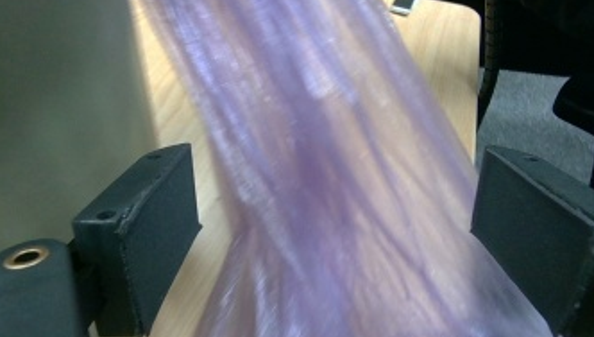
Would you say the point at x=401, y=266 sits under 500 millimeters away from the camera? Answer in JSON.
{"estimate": true}
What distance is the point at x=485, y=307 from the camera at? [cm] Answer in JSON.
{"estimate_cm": 21.6}
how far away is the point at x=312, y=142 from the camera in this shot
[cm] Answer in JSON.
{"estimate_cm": 29.3}
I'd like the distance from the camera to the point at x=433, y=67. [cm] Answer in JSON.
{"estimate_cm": 36.6}
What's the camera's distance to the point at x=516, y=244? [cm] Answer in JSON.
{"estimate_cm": 8.8}
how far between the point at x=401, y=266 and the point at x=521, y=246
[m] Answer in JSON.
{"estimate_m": 0.152}
